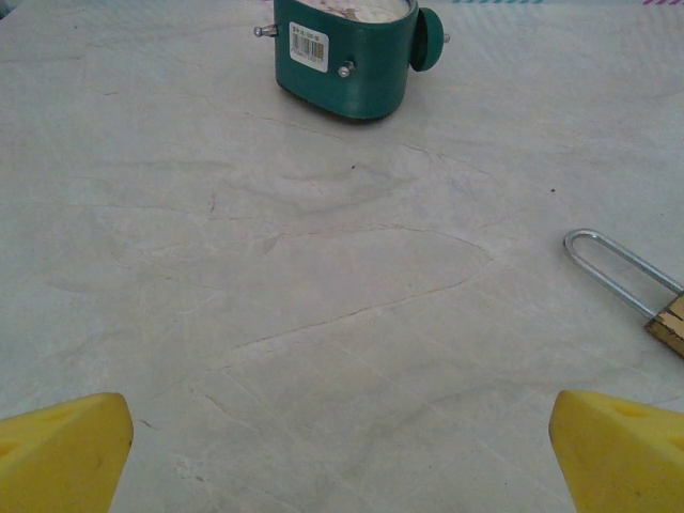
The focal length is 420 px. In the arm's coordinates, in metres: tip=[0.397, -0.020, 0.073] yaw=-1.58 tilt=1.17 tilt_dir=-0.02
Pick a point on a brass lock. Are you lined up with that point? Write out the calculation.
Brass lock: at (670, 323)
Going straight down, the gripper lands at: (335, 480)
Gap right in the picture ≈ 0.128 m
Gap up in the picture ≈ 0.050 m
Picture right, in the arm's axes = (cos(yaw), sin(yaw)) = (cos(-1.58), sin(-1.58)) = (-0.009, -1.000)
Picture up, in the arm's axes = (-sin(yaw), cos(yaw)) = (1.000, -0.009)
Move = gap right × picture right + gap up × picture up = 0.128 × (-0.009, -1.000) + 0.050 × (1.000, -0.009) = (0.049, -0.128) m
Goal = tip + move = (0.397, -0.020) + (0.049, -0.128) = (0.446, -0.148) m
Distance to move = √(0.049² + (-0.128)²) = 0.137 m
Lined up (within 0.02 m)? 0.137 ≥ 0.02, so no
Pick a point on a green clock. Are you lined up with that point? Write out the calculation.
Green clock: at (347, 53)
Going straight down, the gripper lands at: (335, 480)
Gap right in the picture ≈ 0.007 m
Gap up in the picture ≈ 0.193 m
Picture right, in the arm's axes = (cos(yaw), sin(yaw)) = (cos(-1.58), sin(-1.58)) = (-0.009, -1.000)
Picture up, in the arm's axes = (-sin(yaw), cos(yaw)) = (1.000, -0.009)
Move = gap right × picture right + gap up × picture up = 0.007 × (-0.009, -1.000) + 0.193 × (1.000, -0.009) = (0.193, -0.009) m
Goal = tip + move = (0.397, -0.020) + (0.193, -0.009) = (0.590, -0.029) m
Distance to move = √(0.193² + (-0.009)²) = 0.193 m
Lined up (within 0.02 m)? 0.193 ≥ 0.02, so no
